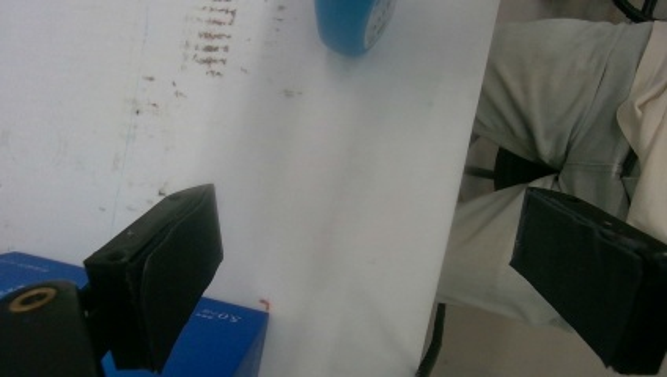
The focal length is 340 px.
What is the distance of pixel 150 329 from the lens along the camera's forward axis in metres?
0.065

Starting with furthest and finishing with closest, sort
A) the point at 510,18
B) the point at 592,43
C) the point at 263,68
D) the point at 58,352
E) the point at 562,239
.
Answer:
the point at 510,18, the point at 592,43, the point at 263,68, the point at 562,239, the point at 58,352

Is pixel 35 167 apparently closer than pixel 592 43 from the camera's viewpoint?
Yes

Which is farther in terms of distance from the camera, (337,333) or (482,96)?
(482,96)

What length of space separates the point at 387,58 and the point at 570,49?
10.30 inches

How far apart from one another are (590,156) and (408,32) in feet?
0.950

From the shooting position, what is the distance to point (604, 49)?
0.391 meters

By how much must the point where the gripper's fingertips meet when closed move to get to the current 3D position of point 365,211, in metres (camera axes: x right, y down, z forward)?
(0.018, 0.012, 0.187)

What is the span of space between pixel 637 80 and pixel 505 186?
8.05 inches

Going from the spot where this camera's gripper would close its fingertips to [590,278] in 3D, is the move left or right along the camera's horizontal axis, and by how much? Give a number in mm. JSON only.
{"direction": "right", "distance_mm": 44}

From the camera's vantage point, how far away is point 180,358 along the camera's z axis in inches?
8.56

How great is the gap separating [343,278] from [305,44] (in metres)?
0.209

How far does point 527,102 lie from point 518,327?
2.589 feet

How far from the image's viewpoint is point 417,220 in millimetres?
299

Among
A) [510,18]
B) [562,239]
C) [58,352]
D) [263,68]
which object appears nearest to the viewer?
[58,352]

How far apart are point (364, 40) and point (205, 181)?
0.591 ft

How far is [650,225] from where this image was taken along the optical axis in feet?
1.106

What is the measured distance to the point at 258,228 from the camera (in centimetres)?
30.5

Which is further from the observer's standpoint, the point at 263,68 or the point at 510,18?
the point at 510,18

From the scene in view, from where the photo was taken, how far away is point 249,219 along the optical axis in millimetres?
305

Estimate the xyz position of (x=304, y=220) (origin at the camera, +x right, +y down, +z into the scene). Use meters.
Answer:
(-0.026, 0.028, 0.303)

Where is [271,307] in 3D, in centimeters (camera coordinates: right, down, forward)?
(-5.7, 10.6, 30.7)

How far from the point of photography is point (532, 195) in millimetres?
89

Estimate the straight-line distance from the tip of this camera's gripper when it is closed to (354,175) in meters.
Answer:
0.188

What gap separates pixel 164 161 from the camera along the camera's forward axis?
0.306 metres

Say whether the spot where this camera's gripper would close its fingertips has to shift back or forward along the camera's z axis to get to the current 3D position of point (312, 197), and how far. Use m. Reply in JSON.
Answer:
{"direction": "forward", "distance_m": 0.189}

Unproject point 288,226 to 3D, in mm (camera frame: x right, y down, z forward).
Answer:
(-40, 34, 304)
